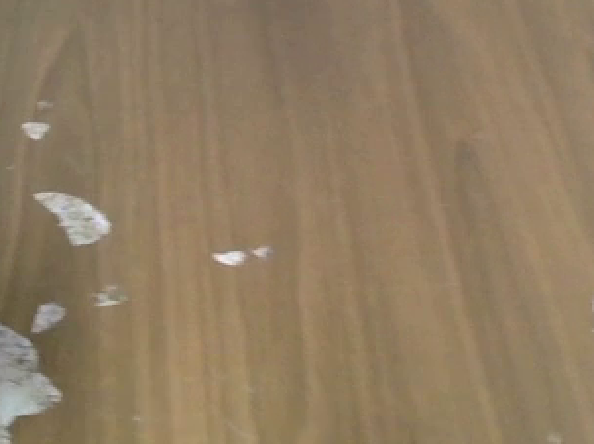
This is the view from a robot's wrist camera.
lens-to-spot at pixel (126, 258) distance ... 24.3 cm
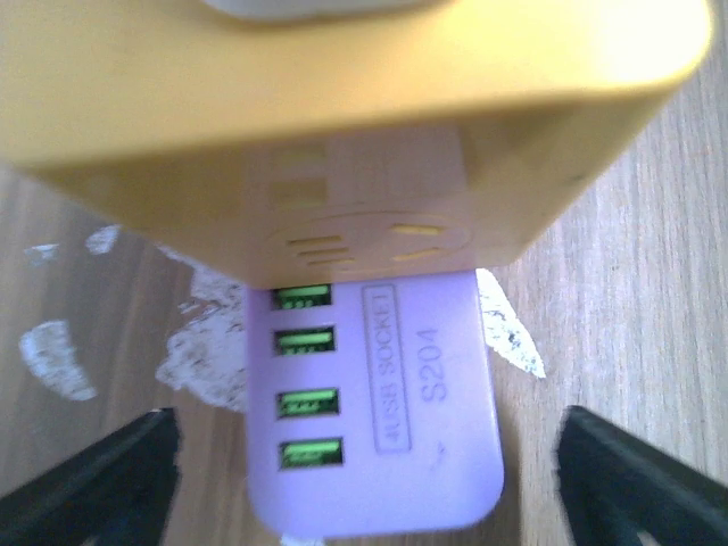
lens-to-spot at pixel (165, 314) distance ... 12.4 cm
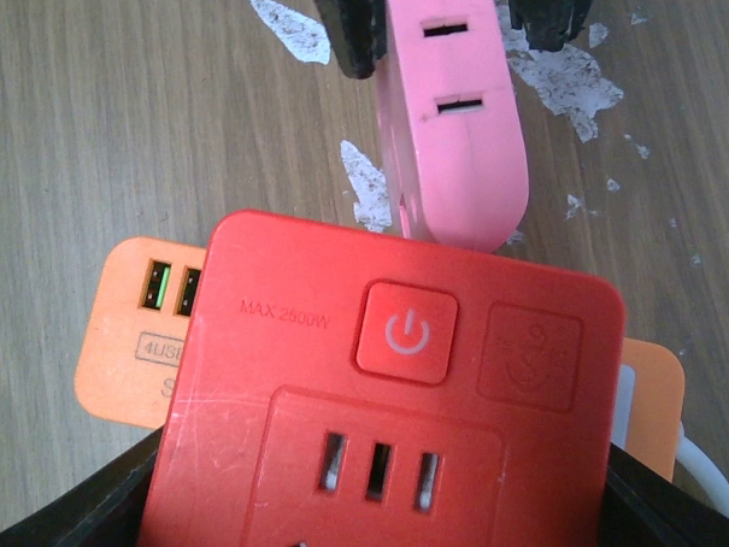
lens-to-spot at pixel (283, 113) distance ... 16.5 cm
